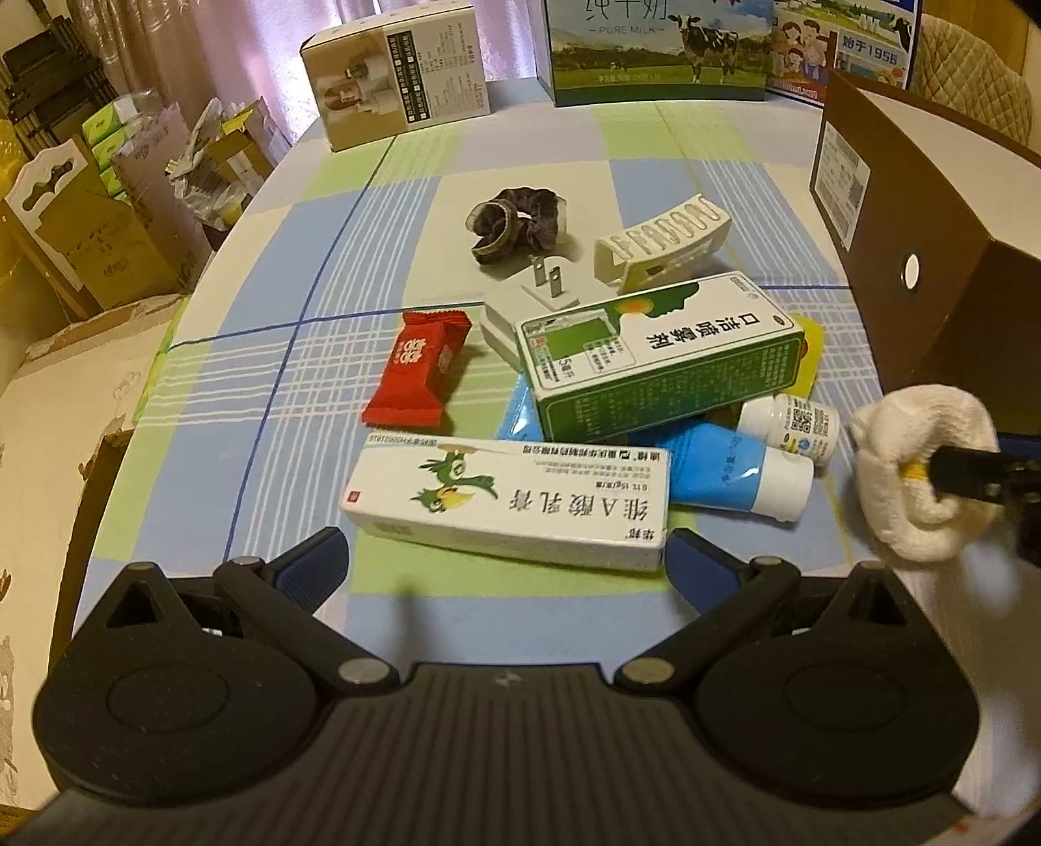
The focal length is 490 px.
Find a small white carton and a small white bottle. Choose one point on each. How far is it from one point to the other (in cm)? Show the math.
Small white carton: at (554, 504), depth ≈ 16.9 cm
Small white bottle: at (793, 424), depth ≈ 18.2 cm
Gap across the image ≈ 10.9 cm
Depth gap = 18.2 - 16.9 = 1.3 cm
Distance = √(gap across the image² + depth gap²) = √(10.9² + 1.3²) = 11.0 cm
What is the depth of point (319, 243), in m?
0.357
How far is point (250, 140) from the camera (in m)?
0.786
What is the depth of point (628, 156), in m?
0.379
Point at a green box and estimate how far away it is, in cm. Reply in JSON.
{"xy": [609, 368], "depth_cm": 17.7}
